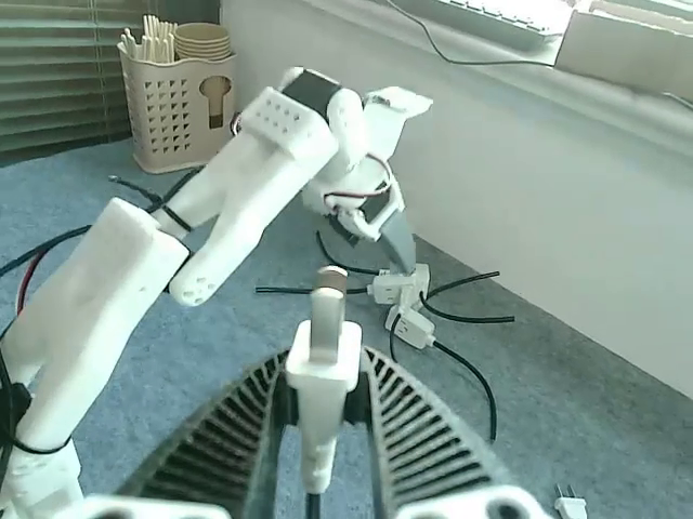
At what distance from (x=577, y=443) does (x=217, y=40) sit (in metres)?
0.750

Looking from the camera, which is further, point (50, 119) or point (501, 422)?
point (50, 119)

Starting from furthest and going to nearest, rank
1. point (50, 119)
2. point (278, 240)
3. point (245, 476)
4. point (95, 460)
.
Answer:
1. point (50, 119)
2. point (278, 240)
3. point (95, 460)
4. point (245, 476)

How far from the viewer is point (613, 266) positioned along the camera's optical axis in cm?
55.6

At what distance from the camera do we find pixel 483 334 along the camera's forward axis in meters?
0.564

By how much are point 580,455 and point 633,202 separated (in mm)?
263

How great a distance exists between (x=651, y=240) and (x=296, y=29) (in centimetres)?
55.7

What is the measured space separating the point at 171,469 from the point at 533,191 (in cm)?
56.7

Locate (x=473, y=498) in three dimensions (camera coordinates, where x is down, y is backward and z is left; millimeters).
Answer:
(36, -74, -18)

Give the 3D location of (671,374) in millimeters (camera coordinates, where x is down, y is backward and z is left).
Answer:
(131, -558, -358)

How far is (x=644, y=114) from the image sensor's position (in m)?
0.472

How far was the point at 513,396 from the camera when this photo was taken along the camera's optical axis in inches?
19.78

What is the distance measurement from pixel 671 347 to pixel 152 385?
54.9 cm

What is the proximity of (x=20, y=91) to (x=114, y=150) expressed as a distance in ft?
0.526

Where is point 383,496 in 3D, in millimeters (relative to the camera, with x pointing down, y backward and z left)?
(39, -81, -4)

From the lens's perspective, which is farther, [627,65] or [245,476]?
[627,65]

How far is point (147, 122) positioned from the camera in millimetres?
710

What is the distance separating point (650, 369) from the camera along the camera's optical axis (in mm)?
573

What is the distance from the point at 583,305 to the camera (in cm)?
59.8

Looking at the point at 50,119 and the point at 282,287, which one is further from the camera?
the point at 50,119

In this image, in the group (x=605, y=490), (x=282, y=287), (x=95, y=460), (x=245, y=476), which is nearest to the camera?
(x=245, y=476)

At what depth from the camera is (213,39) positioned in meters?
0.792

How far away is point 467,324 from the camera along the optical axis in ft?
1.879
